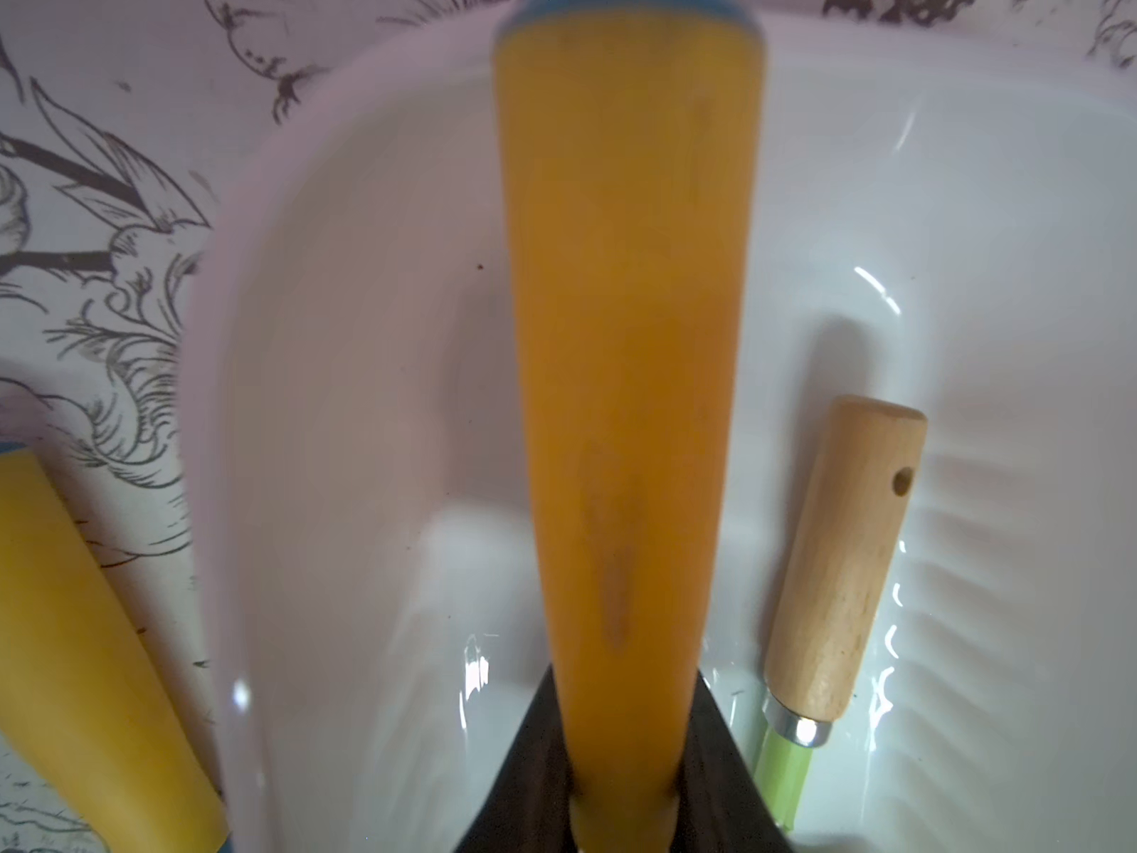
Suppose the frame gets spun around a half turn. Would the wooden handle at (x=864, y=477) then be to the right or left of the yellow handle at (x=62, y=682)? left
Facing the camera, which way do I nudge the wooden handle at (x=864, y=477) so it gets nearer the yellow handle at (x=62, y=682), my right or left? right
